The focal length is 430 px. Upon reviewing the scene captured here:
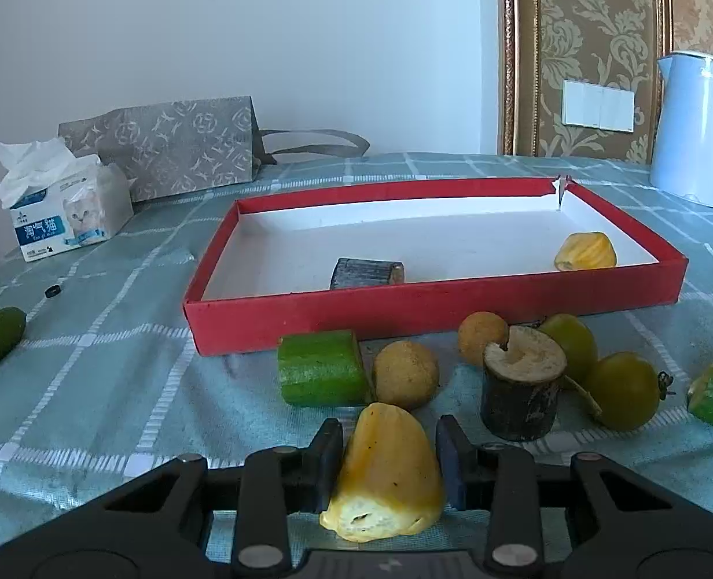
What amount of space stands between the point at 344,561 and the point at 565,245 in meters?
0.29

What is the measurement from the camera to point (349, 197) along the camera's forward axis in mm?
383

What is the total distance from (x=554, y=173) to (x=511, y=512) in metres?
0.59

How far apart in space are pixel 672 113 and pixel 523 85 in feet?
0.93

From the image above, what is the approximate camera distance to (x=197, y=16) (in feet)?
2.25

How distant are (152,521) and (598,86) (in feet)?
3.02

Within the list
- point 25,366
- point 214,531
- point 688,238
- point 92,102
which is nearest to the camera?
point 214,531

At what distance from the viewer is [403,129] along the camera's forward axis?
32.04 inches

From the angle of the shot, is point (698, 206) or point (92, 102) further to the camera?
point (92, 102)

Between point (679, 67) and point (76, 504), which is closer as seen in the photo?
point (76, 504)

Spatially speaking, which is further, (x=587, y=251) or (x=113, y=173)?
(x=113, y=173)

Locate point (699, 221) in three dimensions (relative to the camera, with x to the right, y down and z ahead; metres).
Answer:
(0.418, -0.095, 0.407)

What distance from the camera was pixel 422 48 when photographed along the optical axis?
742 mm

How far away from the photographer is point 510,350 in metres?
0.17

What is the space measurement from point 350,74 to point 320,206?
0.51 metres

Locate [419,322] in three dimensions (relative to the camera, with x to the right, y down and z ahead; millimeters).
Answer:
(33, 17, 226)

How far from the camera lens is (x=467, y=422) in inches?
6.82

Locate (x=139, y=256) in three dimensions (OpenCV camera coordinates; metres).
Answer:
(-0.204, -0.034, 0.371)

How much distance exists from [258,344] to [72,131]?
1.652ft

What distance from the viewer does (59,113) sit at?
73.2 cm

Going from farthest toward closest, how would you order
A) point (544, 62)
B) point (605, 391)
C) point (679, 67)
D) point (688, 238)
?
1. point (544, 62)
2. point (679, 67)
3. point (688, 238)
4. point (605, 391)

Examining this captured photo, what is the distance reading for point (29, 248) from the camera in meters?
0.41

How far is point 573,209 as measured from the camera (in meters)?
0.37
